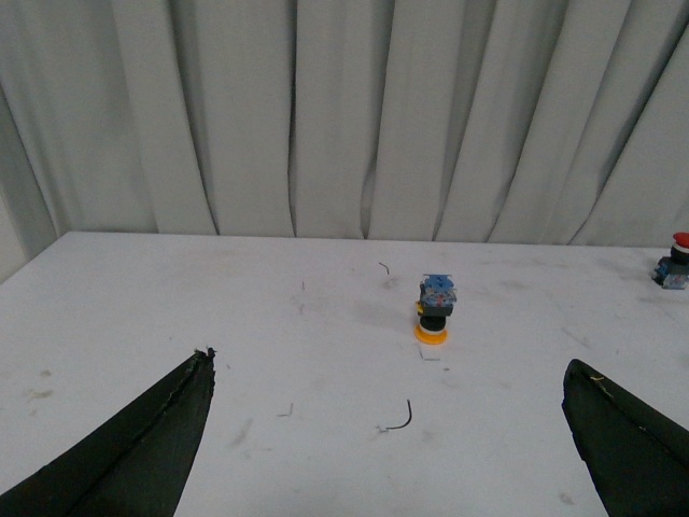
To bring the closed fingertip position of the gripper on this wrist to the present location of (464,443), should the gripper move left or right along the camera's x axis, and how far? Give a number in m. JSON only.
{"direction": "right", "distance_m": 0.098}

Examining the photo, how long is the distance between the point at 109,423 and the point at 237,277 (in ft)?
1.753

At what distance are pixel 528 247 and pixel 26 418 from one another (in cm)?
69.4

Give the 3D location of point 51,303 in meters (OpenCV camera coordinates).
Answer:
(-0.370, 0.048, 0.536)

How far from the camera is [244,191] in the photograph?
64.1cm

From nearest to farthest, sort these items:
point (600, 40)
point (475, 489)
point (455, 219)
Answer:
point (475, 489) < point (600, 40) < point (455, 219)

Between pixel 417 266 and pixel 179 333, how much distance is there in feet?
1.118

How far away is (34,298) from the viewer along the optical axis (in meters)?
0.543

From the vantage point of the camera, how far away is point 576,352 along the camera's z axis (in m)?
0.492

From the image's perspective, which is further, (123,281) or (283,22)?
(123,281)

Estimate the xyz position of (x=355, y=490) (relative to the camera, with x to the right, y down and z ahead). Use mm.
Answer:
(9, 180, 340)

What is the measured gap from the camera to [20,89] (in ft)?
1.811

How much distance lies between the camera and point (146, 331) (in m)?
0.498

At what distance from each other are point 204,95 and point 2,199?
0.304m

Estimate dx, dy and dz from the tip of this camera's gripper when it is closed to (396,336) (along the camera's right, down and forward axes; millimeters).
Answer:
(52, 63, 403)

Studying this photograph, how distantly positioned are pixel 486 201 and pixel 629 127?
0.214 metres

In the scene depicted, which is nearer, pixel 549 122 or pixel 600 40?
pixel 600 40

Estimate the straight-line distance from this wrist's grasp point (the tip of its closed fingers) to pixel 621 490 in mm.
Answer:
53

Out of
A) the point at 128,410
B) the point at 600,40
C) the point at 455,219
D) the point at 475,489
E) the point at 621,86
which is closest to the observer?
the point at 128,410

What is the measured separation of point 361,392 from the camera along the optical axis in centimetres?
42.9

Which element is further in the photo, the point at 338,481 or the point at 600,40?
the point at 600,40

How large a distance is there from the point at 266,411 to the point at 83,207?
19.01 inches

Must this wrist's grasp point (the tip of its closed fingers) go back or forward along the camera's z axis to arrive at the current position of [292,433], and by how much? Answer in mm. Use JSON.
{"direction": "forward", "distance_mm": 281}

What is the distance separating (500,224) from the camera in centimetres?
68.0

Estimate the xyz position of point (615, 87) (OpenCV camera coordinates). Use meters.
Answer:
(0.350, -0.229, 0.550)

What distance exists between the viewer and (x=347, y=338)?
0.497 meters

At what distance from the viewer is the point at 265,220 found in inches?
26.69
